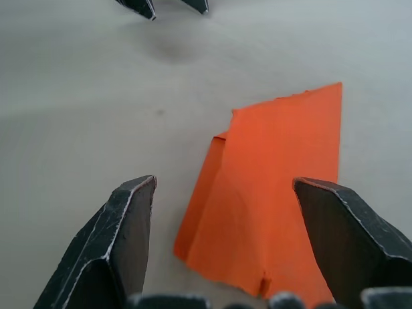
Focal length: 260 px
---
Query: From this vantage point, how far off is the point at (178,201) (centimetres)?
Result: 12.7 centimetres
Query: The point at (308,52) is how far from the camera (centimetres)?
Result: 18.8 centimetres
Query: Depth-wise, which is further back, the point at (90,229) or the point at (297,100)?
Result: The point at (297,100)
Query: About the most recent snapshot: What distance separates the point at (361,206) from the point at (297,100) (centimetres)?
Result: 10.8 centimetres
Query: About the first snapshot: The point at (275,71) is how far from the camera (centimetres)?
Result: 17.7 centimetres
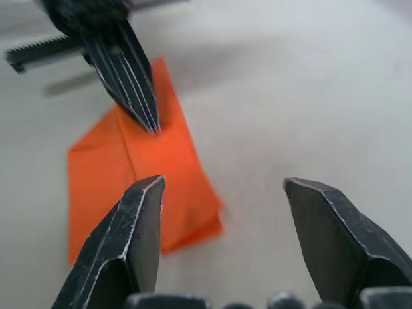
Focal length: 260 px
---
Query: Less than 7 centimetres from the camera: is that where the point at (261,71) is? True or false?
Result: False
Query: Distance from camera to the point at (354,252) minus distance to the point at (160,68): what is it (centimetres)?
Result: -12.9 centimetres
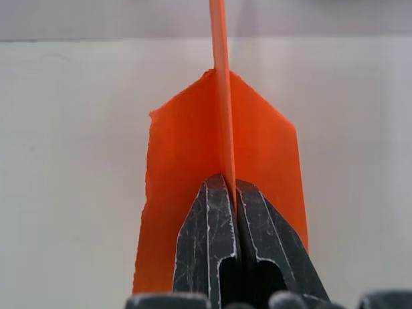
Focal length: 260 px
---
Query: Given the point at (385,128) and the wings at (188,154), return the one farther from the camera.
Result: The point at (385,128)
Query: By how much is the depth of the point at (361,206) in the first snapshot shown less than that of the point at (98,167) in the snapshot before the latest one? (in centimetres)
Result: 8.0 centimetres
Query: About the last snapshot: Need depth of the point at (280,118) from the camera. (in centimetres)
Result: 11.6 centimetres
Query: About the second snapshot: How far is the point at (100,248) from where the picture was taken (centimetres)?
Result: 6.1 centimetres
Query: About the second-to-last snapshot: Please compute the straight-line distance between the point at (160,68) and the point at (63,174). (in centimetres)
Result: 9.8 centimetres
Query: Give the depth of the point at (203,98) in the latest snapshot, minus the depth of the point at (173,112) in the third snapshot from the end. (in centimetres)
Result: -4.8 centimetres
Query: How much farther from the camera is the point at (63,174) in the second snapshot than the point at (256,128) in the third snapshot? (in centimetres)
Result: 3.4 centimetres
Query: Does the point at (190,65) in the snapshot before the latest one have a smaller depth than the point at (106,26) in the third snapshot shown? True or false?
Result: False
